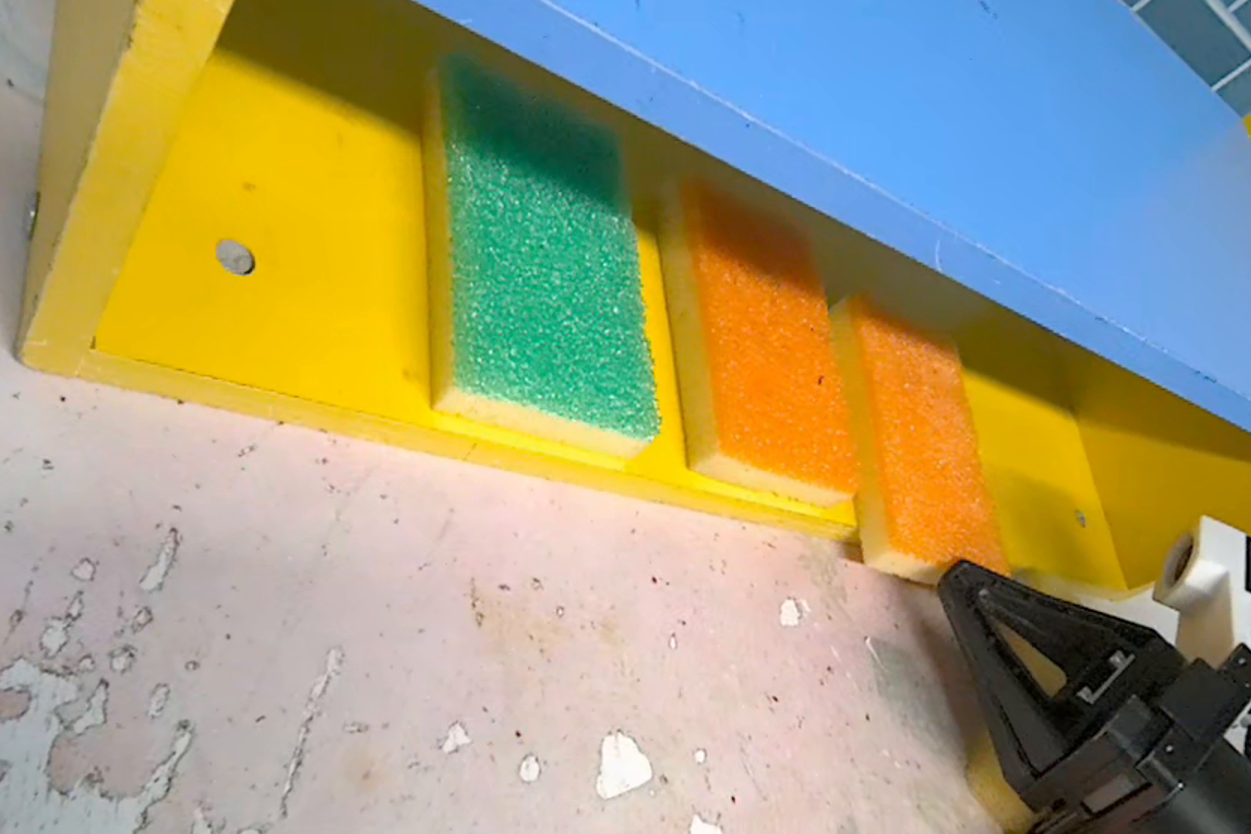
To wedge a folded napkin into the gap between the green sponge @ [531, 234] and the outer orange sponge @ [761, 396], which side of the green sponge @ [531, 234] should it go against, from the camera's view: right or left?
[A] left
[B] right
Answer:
B
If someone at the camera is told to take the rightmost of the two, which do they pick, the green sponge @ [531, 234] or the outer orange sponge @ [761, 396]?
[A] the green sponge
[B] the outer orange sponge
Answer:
B
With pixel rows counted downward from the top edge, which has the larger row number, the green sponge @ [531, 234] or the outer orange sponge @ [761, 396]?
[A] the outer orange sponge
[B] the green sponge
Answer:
A
